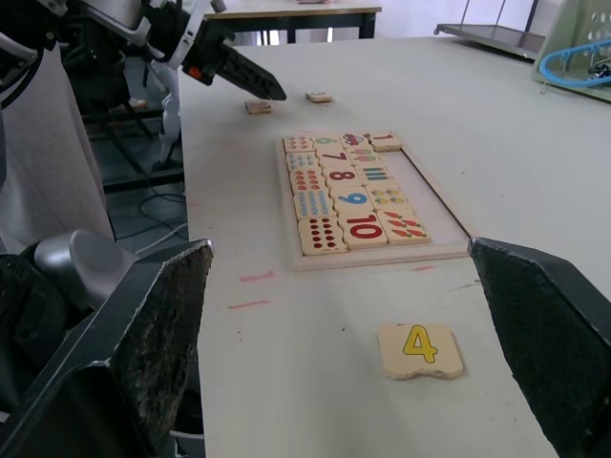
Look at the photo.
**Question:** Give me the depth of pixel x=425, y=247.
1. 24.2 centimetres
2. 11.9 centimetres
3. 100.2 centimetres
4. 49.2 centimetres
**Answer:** 1

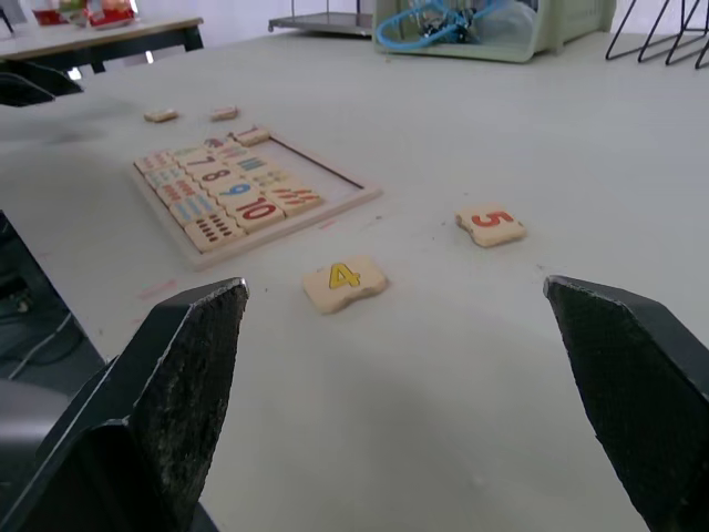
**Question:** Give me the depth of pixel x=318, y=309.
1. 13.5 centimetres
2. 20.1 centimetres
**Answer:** 2

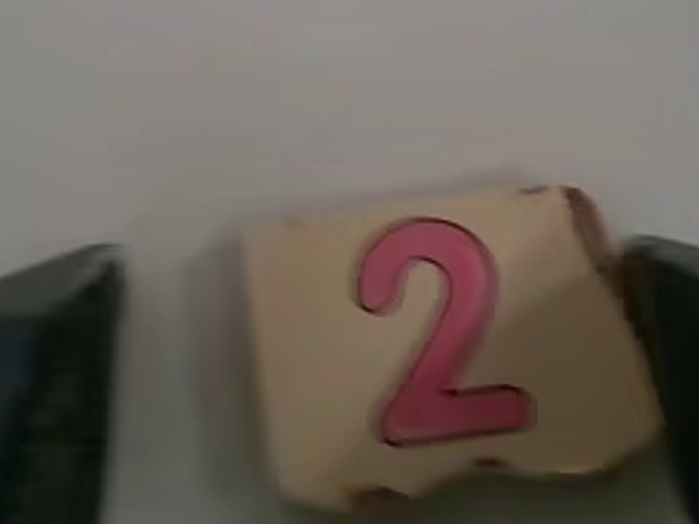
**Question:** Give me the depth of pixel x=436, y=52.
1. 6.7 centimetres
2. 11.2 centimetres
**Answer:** 2

